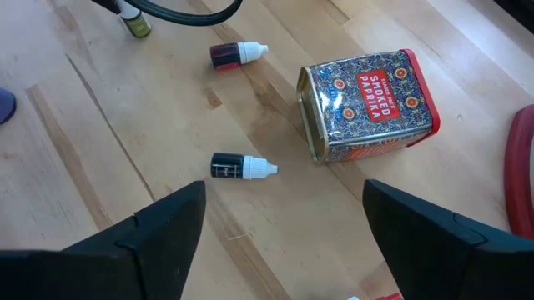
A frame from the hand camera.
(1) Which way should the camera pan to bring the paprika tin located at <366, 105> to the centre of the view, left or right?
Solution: Right
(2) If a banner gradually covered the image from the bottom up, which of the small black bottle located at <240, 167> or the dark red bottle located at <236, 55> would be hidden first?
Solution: The small black bottle
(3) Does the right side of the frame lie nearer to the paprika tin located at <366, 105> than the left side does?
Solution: Yes
